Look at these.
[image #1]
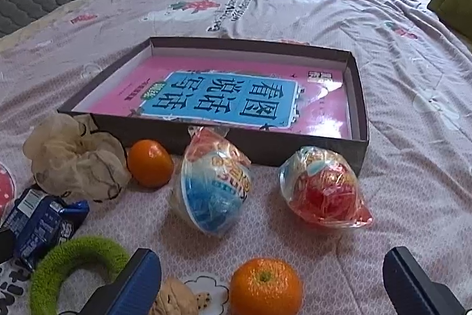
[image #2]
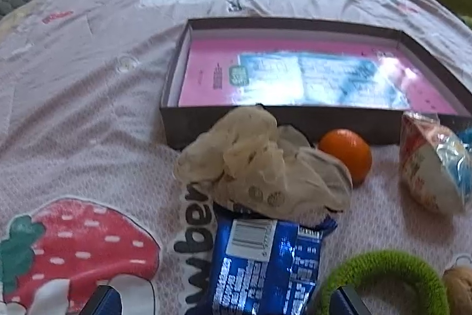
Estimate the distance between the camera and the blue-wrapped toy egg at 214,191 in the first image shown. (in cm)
Depth: 18.7 centimeters.
